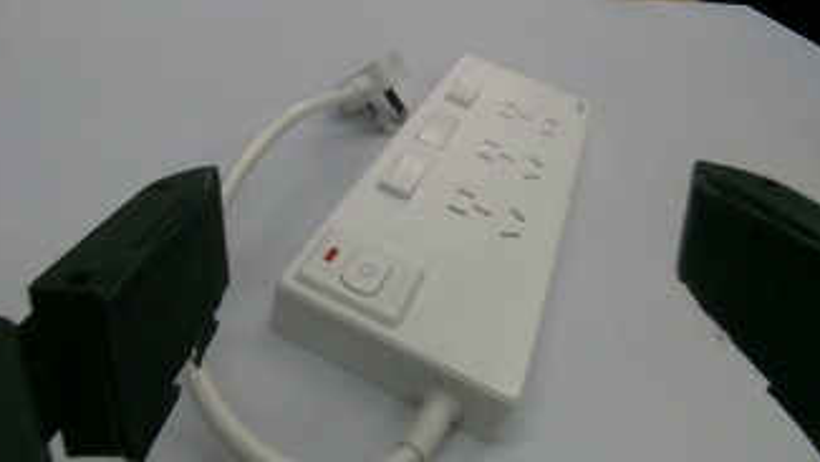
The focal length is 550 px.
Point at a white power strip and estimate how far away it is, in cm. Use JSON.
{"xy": [415, 284], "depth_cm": 19.0}
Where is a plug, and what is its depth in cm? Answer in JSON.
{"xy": [384, 74], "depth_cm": 28.2}
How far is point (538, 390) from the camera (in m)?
0.197
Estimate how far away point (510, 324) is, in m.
0.187
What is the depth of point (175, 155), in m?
0.253
